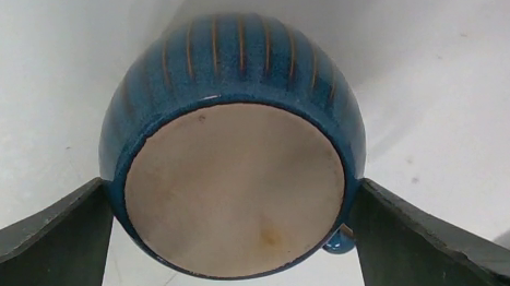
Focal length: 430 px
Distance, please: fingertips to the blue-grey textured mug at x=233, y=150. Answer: 31 mm
